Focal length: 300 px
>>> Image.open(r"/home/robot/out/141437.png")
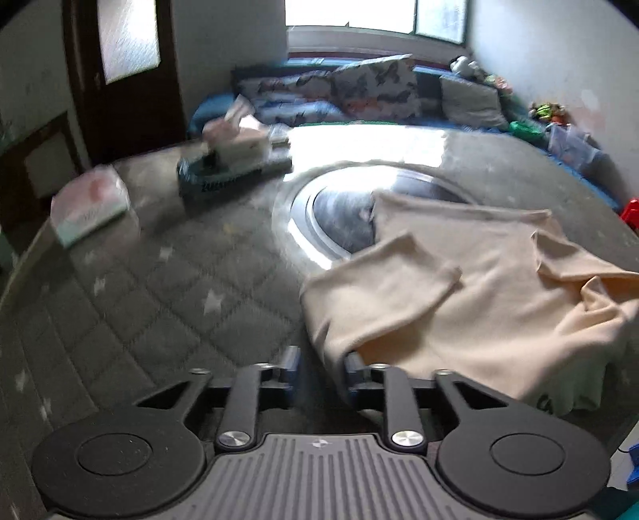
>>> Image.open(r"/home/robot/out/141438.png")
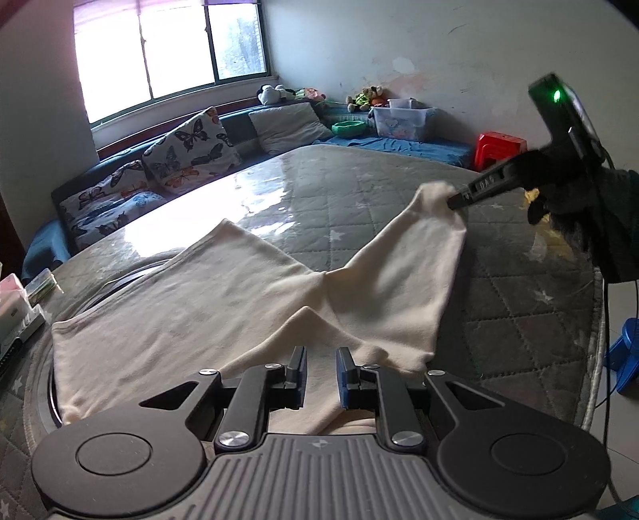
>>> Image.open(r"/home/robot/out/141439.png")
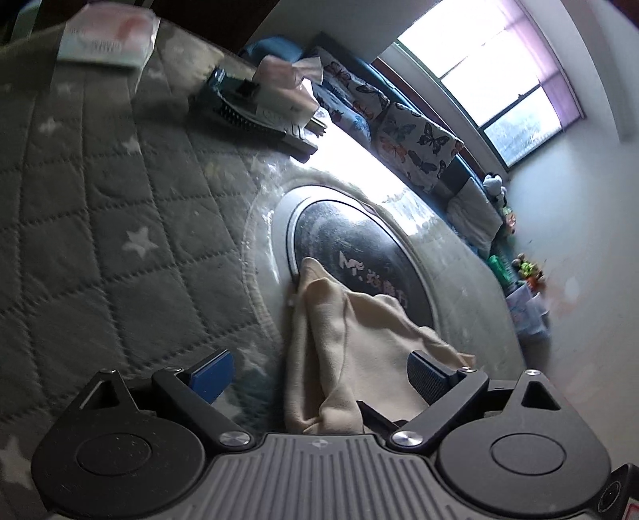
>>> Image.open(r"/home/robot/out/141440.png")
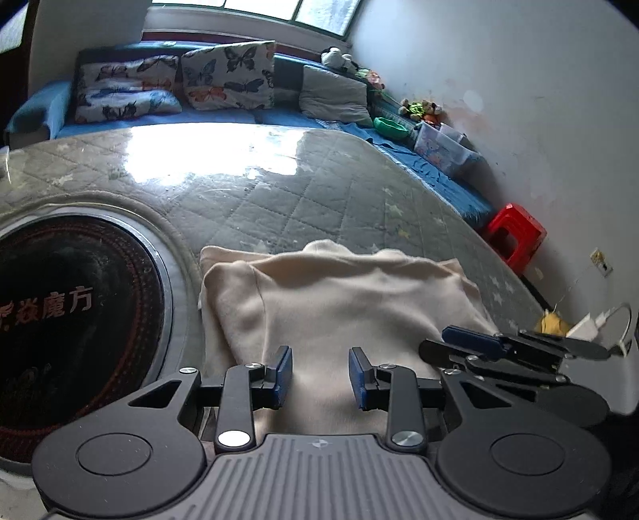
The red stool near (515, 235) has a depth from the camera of 1459 millimetres.
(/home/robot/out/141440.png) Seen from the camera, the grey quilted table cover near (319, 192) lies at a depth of 376 millimetres.
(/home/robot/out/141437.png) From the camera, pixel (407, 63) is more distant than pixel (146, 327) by 1417 millimetres.
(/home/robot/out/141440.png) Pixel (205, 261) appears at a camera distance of 219 millimetres.
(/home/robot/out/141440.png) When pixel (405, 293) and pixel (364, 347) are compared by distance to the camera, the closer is pixel (364, 347).
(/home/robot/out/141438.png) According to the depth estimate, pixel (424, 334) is 198 millimetres from the camera.
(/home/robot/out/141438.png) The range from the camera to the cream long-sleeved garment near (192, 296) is 285 millimetres.
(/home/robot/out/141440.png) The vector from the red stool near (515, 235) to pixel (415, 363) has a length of 1688 millimetres.
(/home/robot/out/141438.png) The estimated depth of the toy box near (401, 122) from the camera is 1871 millimetres.
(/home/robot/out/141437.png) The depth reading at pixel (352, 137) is 542 millimetres.
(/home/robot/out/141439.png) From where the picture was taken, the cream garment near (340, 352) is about 207 millimetres away.
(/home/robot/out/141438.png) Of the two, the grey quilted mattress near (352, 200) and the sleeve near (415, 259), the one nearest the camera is the sleeve.
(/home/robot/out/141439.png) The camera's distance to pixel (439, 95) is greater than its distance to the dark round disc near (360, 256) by 1863 millimetres.
